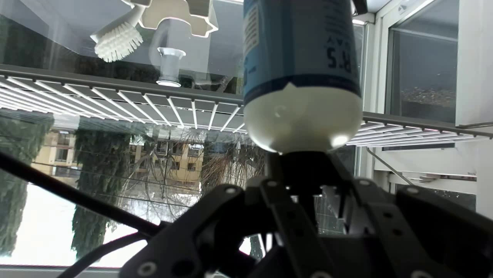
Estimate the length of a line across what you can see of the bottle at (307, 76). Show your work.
True span ~ 6.1 cm
Endpoints: (243, 76), (358, 76)
Span in pixels = 358 - 243 = 115 px
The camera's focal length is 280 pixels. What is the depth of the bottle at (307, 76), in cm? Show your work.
Depth = focal length * true span / span in pixels = 280 * 6.1 / 115 = 14.9 cm
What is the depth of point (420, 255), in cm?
7.6
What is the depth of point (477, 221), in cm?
9.9
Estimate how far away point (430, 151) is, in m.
0.483
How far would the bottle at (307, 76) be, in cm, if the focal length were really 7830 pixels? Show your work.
Depth = focal length * true span / span in pixels = 7830 * 6.1 / 115 = 415.3 cm
